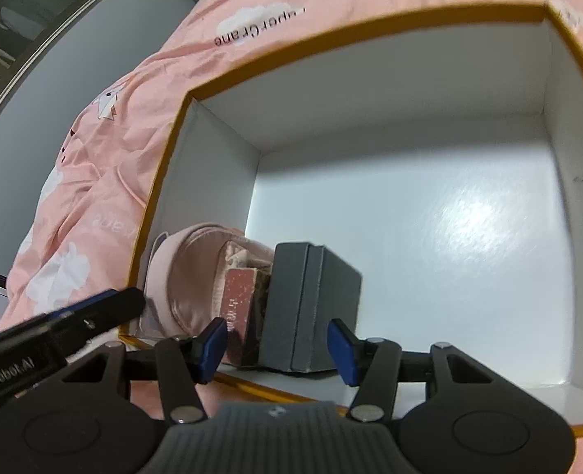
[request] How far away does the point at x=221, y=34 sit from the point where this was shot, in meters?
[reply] It's roughly 0.421 meters from the lens.
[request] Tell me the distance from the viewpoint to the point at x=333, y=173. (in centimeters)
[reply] Around 26.0 centimeters.
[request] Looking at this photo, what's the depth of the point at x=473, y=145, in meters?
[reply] I'd say 0.205 meters.
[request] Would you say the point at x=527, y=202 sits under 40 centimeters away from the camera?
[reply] Yes.
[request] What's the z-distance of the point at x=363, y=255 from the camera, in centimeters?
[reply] Around 22.6 centimeters.
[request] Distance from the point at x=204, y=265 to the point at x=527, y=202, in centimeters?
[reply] It's about 22.7 centimeters.
